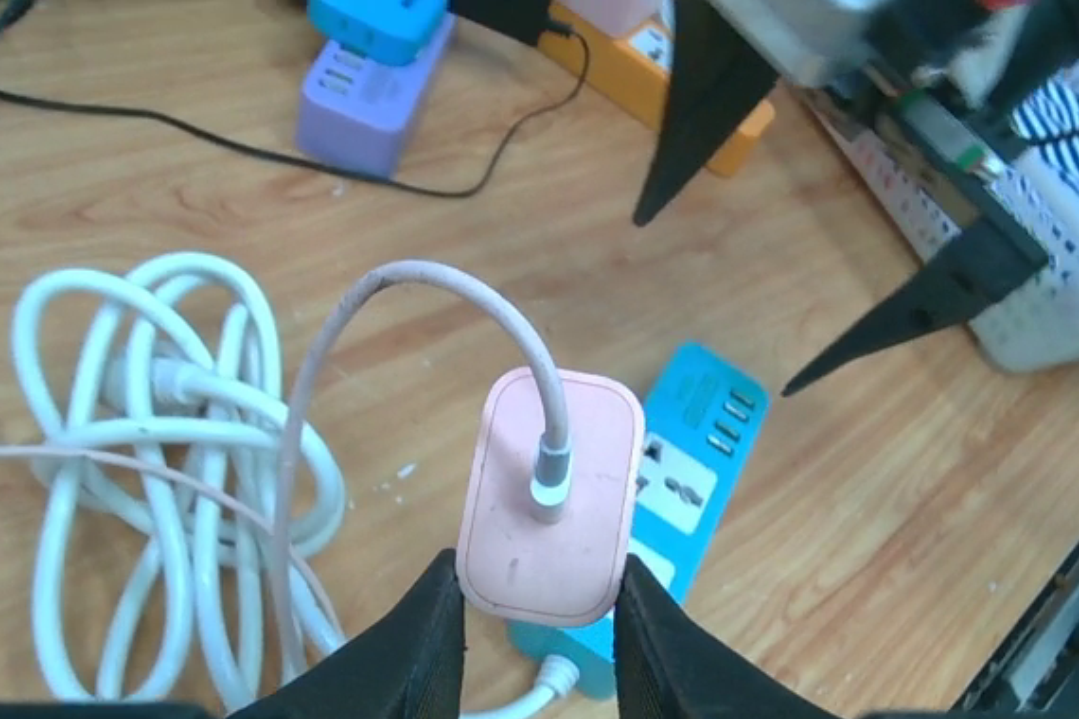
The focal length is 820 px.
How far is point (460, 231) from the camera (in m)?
0.397
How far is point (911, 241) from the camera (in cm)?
53.0
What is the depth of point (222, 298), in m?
0.332
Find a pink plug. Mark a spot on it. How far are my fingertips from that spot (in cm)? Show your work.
Where the fingertips would meet: at (544, 563), depth ≈ 14.9 cm
Pink plug: at (542, 551), depth ≈ 12.8 cm
Forward = object depth - fingertip depth = 12.8 - 14.9 = -2.1 cm
Right of the fingertips ≈ 0.0 cm
Down from the fingertips ≈ -0.4 cm
Straight-line distance = sqrt(forward^2 + right^2 + down^2) = sqrt((-2.1)^2 + 0.0^2 + (-0.4)^2) = 2.1 cm
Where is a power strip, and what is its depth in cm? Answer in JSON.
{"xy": [708, 400], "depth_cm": 35.2}
